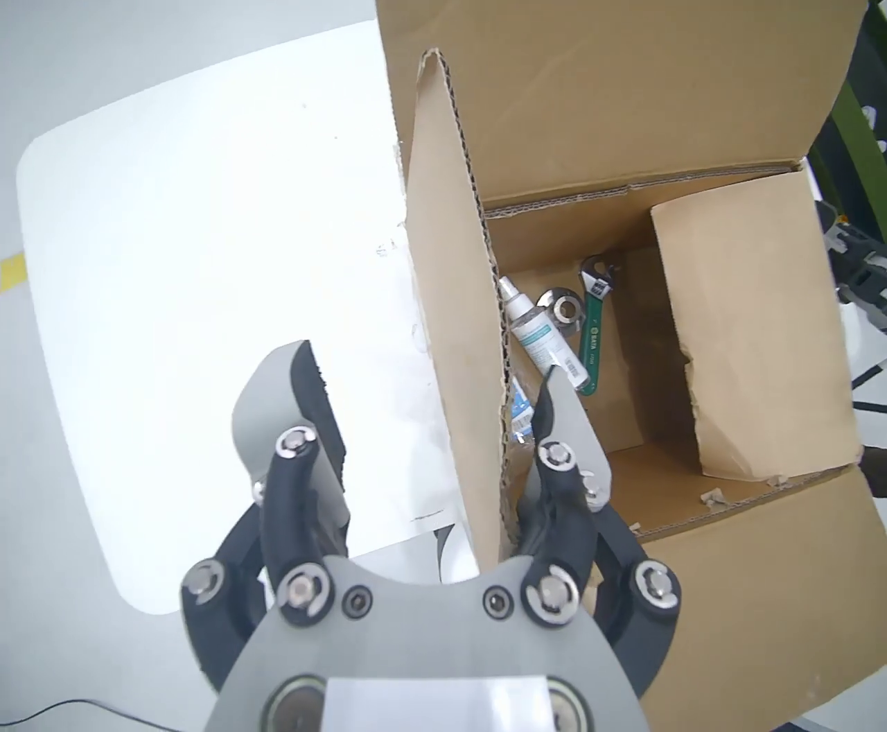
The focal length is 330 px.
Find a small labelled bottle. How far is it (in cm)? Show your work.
Location: (531, 324)
Endpoints: (521, 344), (553, 323)
Size in pixels = √((553 - 521)² + (344 - 323)²) = 38 px
True size ≈ 3.7 cm
Distance from the camera = focal length · true size / size in pixels = 330 · 3.7 / 38 = 32.1 cm
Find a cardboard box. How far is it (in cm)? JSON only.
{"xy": [651, 138], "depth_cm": 20.1}
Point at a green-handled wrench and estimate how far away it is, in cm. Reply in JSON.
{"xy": [596, 275], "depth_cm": 33.9}
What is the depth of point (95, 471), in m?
0.33
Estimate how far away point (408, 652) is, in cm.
5.1
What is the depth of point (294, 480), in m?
0.08
